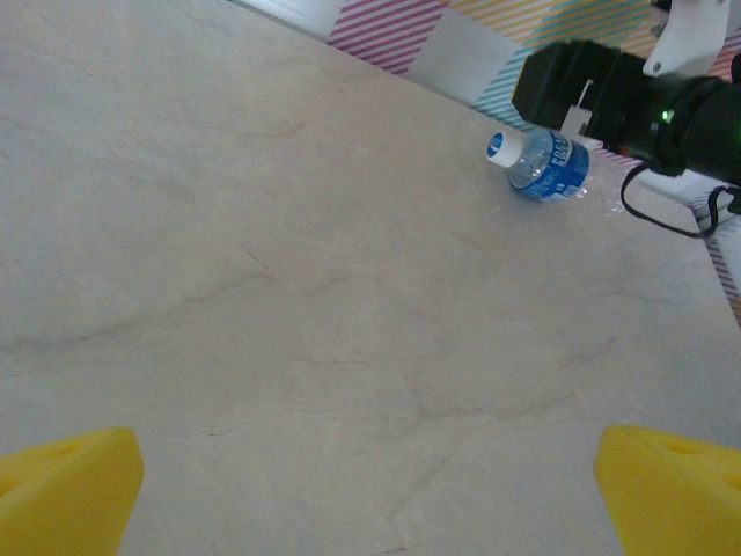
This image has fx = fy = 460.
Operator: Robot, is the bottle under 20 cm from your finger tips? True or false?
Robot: false
